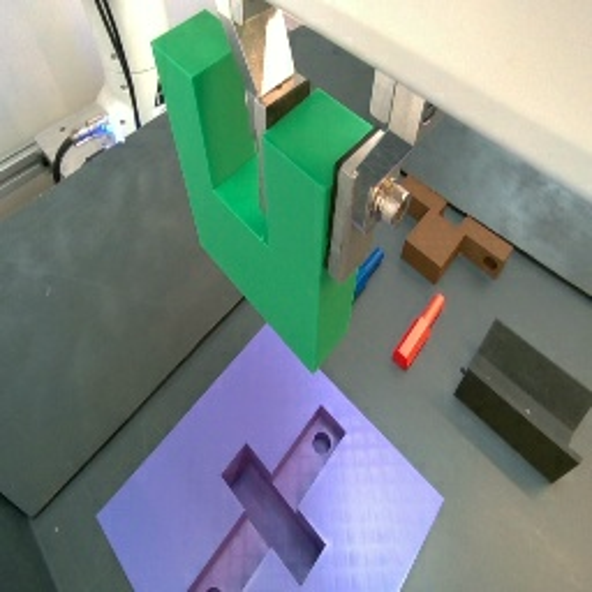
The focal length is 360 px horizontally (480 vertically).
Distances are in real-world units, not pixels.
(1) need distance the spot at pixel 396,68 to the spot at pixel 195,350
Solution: Estimated: 0.437 m.
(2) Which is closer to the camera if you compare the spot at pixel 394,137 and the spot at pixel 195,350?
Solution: I'd say the spot at pixel 394,137.
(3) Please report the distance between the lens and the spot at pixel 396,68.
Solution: Estimated at 0.072 m.
